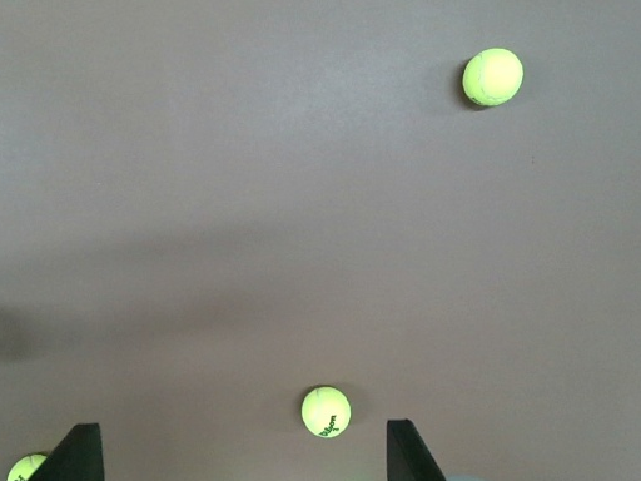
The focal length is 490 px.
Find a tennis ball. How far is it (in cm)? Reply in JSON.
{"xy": [492, 74], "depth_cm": 55.9}
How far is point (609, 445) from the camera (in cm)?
72.1
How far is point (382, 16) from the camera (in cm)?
59.9
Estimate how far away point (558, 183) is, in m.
0.640
